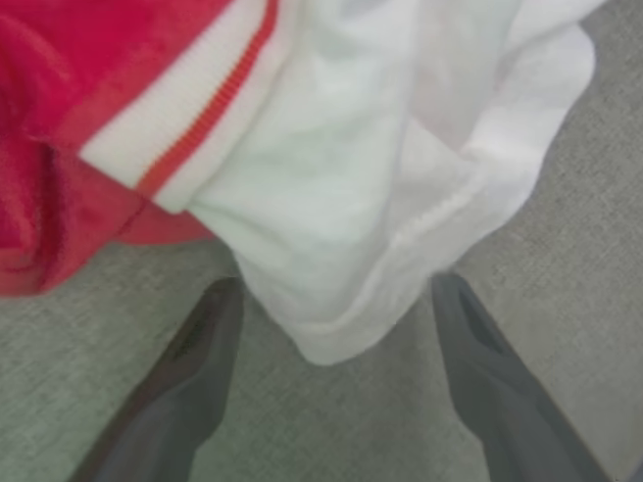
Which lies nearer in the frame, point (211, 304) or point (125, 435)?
point (125, 435)

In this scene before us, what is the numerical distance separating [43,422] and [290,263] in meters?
0.06

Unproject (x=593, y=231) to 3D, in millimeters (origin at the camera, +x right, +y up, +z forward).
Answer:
(80, 3, 136)

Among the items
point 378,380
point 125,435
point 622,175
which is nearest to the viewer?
point 125,435

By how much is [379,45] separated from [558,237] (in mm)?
86

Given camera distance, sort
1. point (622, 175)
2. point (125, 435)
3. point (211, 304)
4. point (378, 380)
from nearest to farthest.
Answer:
point (125, 435) < point (211, 304) < point (378, 380) < point (622, 175)

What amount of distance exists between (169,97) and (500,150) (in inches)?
2.53

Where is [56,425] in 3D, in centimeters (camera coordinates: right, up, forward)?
(-5.5, -3.8, 10.2)

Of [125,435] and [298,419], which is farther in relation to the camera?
[298,419]

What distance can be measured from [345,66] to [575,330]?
10.7 cm

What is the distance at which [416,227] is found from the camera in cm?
9.7

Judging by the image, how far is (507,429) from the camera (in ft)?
0.22

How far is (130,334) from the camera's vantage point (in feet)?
0.35

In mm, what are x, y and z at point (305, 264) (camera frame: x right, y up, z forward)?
(-3, -4, 87)

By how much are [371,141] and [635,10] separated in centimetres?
12.6

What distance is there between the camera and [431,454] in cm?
11.9

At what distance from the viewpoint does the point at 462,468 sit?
4.75 inches

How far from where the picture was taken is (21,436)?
3.96 inches

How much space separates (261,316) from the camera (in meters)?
0.11

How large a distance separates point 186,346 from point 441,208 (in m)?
0.06

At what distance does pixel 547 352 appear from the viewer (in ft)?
0.43

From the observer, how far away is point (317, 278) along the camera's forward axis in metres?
0.09

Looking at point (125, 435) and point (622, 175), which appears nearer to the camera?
point (125, 435)
